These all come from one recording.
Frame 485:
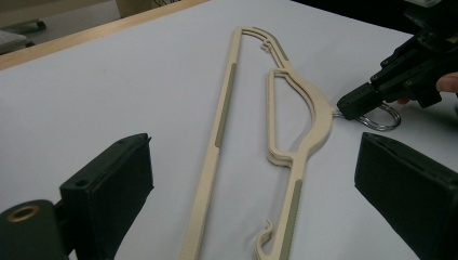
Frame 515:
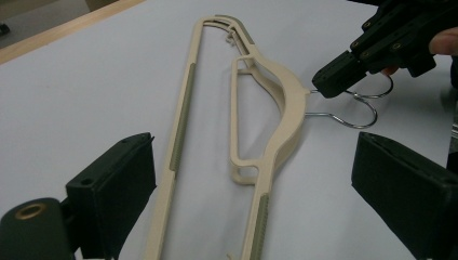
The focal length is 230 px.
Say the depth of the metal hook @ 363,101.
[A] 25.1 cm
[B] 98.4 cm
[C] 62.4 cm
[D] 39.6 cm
A
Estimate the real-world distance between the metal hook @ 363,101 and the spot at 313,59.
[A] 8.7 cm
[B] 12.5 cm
A
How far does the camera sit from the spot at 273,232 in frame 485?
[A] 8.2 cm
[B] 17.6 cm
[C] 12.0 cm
B
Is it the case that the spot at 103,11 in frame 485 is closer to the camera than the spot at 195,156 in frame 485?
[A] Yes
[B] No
B
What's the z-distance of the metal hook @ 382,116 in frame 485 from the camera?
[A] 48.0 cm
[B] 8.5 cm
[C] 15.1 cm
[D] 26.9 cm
D
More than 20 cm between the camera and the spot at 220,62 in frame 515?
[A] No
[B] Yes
B
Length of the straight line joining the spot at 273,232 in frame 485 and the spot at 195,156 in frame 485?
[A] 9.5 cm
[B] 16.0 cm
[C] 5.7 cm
A
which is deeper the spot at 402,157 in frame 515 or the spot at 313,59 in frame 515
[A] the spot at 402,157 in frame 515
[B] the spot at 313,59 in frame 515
B
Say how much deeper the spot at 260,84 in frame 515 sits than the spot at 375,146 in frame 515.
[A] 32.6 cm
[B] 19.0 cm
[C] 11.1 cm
B
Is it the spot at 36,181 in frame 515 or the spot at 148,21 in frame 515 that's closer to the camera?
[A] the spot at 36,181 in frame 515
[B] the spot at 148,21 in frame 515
A
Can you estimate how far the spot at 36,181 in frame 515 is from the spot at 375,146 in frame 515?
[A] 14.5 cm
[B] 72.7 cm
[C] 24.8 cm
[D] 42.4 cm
C
